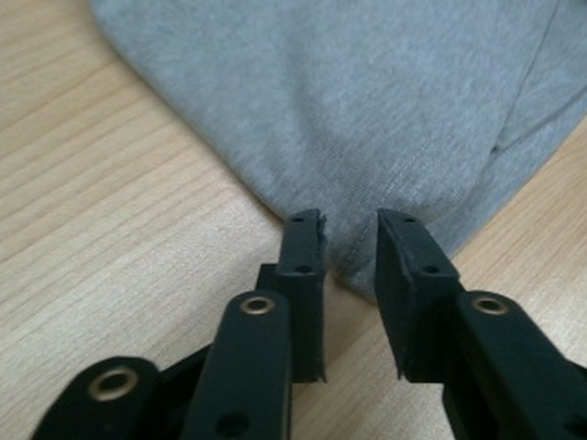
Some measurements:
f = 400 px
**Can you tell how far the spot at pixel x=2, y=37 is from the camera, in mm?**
159

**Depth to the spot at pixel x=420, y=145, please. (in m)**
0.127

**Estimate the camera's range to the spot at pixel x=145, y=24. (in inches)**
6.0

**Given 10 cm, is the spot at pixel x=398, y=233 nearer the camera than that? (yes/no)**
yes

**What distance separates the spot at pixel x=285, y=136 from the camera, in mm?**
135

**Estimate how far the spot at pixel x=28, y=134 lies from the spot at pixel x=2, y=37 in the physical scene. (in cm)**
5.1

